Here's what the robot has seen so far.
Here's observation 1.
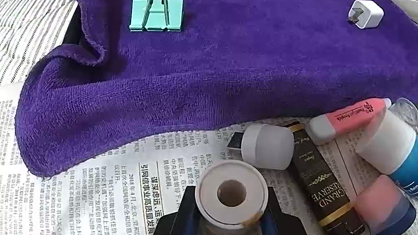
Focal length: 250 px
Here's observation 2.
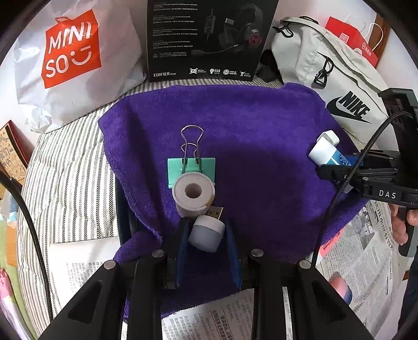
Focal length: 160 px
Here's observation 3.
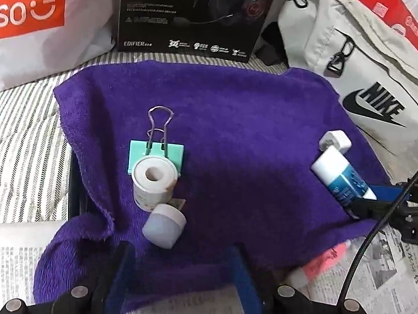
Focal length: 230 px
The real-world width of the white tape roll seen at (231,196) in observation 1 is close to 29 mm.
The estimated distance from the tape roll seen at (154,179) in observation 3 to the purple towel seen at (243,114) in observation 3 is 148 mm.
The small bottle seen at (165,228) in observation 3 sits 143 mm from the camera.
